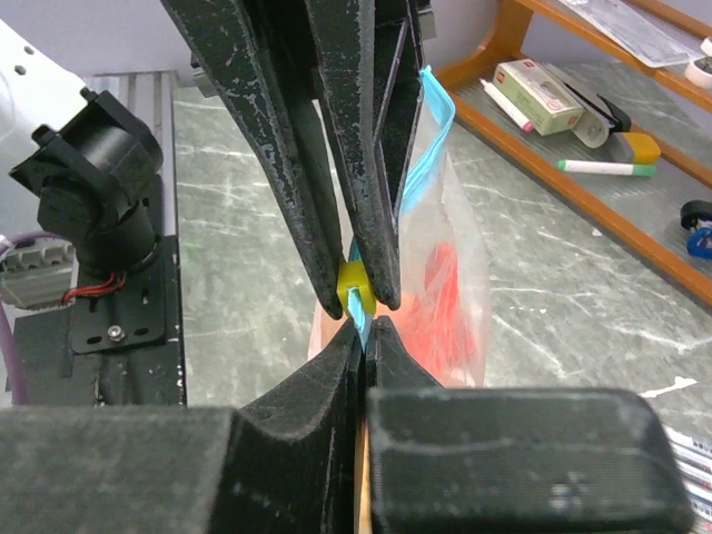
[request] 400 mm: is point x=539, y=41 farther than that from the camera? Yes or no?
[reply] Yes.
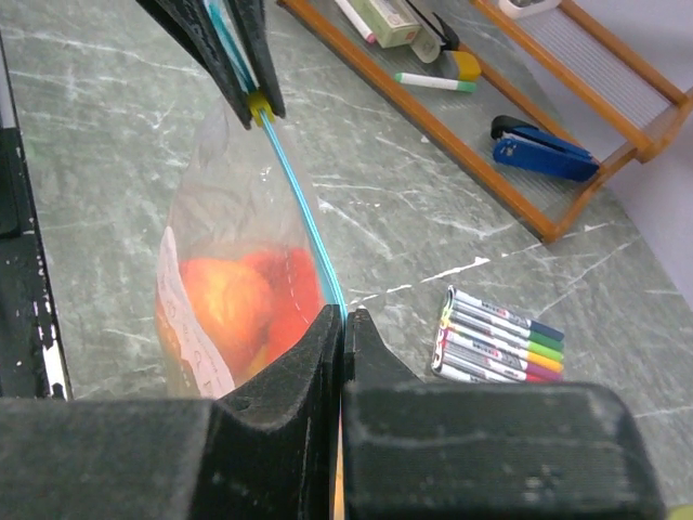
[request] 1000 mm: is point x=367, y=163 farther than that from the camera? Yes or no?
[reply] No.
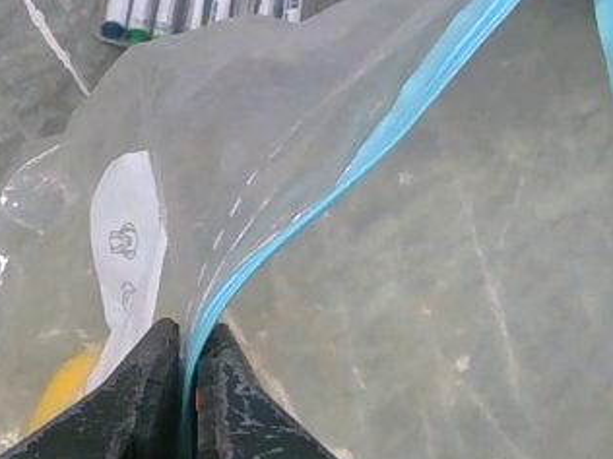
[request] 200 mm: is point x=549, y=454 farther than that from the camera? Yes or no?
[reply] Yes.
